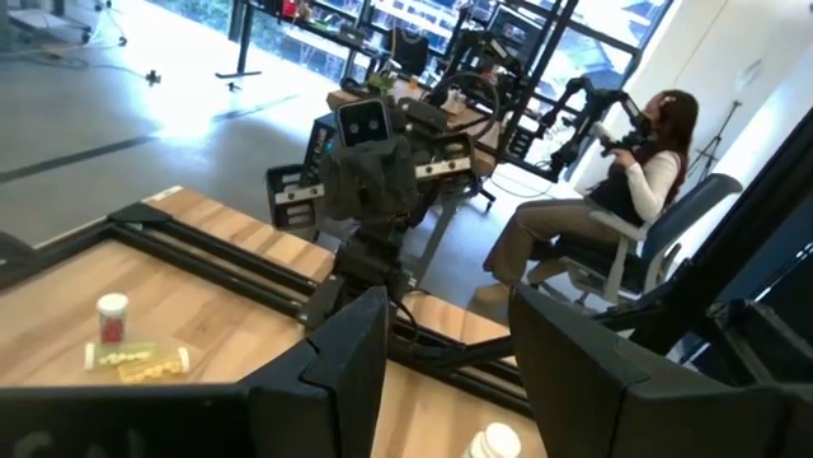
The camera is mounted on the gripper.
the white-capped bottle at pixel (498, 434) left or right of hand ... right
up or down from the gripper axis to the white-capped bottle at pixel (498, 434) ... down
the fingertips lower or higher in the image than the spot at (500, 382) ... higher
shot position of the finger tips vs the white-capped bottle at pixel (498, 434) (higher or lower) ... higher
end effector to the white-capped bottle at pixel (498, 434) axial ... 23.8 centimetres
